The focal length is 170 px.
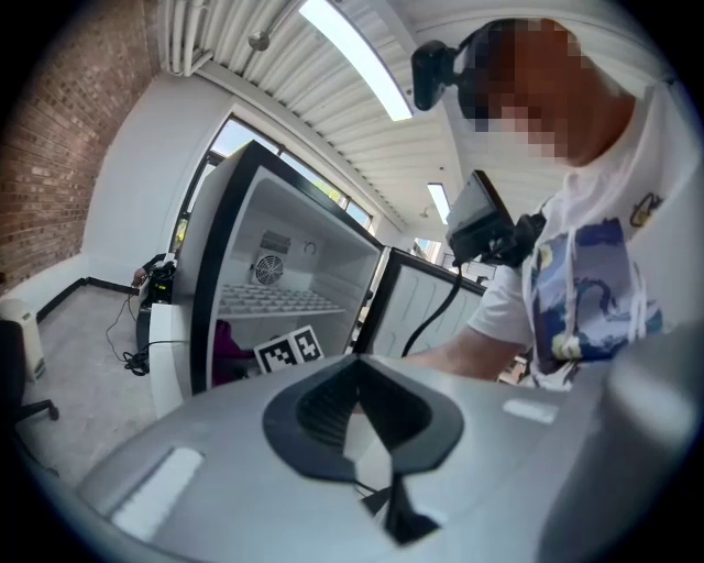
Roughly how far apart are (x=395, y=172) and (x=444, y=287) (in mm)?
2581

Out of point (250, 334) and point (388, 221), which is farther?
point (388, 221)

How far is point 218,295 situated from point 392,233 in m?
4.25

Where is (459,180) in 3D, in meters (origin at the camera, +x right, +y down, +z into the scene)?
(1.273, -1.180, 1.666)

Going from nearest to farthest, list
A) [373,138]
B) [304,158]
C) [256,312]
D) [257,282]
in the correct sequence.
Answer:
[256,312] < [257,282] < [373,138] < [304,158]

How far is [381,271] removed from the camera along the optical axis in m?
0.43

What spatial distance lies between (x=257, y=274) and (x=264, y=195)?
0.22 meters

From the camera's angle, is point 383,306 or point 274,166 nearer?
point 274,166

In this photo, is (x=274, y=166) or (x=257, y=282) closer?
(x=274, y=166)

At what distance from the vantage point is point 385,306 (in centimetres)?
42.0

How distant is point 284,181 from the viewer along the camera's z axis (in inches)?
6.53

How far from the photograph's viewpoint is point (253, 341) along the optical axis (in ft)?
1.40

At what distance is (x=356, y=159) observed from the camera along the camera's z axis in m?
2.36

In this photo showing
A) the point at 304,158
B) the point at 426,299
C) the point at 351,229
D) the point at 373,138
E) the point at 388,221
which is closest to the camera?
the point at 351,229

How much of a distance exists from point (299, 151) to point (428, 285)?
2.71 m

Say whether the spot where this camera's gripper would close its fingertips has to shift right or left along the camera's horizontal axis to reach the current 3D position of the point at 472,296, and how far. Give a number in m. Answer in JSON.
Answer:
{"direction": "right", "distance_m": 0.343}

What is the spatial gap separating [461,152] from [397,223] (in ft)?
8.85

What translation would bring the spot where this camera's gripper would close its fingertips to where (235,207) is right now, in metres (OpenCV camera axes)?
(-0.125, -0.122, 0.025)

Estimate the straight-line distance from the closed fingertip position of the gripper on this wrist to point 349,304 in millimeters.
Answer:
354

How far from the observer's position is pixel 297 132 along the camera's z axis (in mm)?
1759

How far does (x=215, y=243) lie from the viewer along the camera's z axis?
13.0cm

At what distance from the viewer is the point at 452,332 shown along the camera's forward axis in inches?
17.42

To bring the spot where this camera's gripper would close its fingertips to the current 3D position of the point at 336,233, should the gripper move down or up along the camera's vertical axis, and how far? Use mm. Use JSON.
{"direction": "up", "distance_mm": 148}

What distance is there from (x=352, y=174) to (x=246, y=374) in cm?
314.2

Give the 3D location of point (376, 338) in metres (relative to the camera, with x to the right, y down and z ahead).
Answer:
(0.058, 0.167, 0.431)

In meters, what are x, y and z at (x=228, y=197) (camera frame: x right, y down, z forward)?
(-0.121, -0.076, 0.126)

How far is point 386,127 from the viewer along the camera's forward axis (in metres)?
1.50
